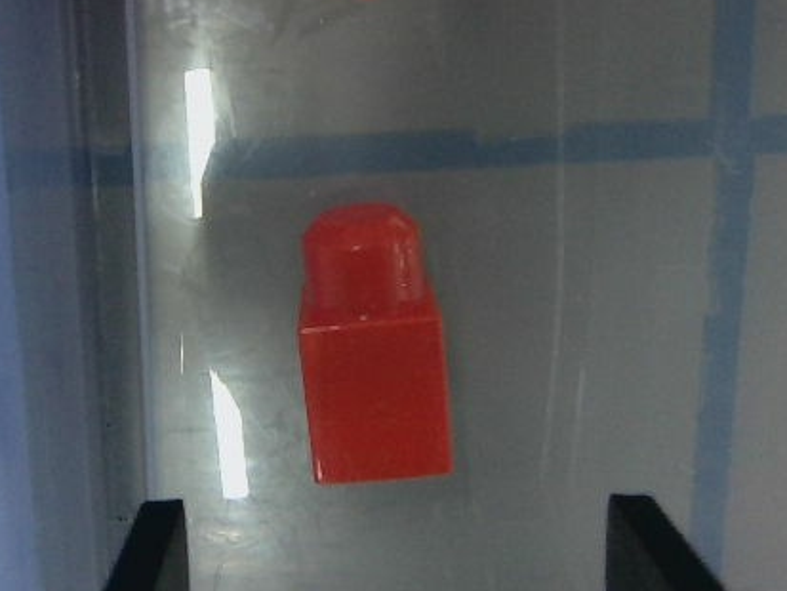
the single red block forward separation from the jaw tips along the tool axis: 1.2 inches
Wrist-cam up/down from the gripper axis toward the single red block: up
